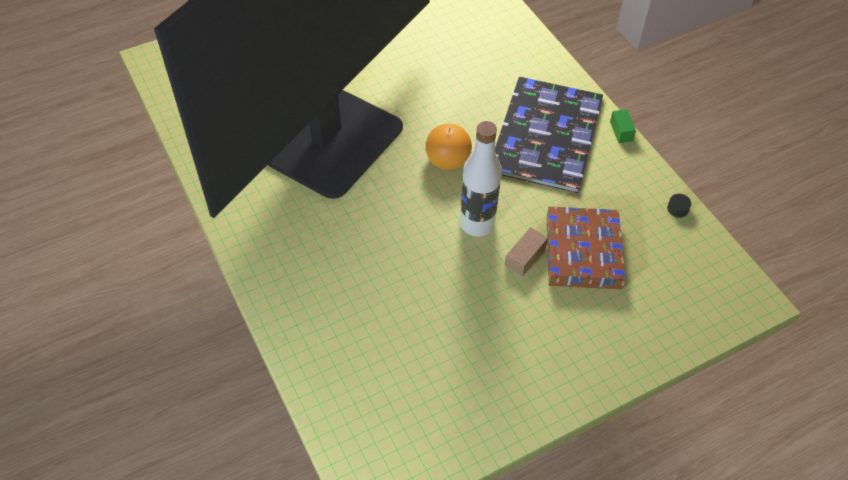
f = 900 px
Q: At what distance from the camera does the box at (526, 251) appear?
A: 1.45 m.
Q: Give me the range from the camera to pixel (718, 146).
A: 2.75 m.
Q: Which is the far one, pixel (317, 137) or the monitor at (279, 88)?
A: Pixel (317, 137).
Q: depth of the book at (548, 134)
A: 1.62 m.
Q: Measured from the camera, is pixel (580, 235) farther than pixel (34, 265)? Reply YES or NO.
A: NO.
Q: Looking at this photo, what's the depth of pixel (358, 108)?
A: 1.65 m.
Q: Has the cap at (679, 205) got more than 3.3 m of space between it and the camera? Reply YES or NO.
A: NO.
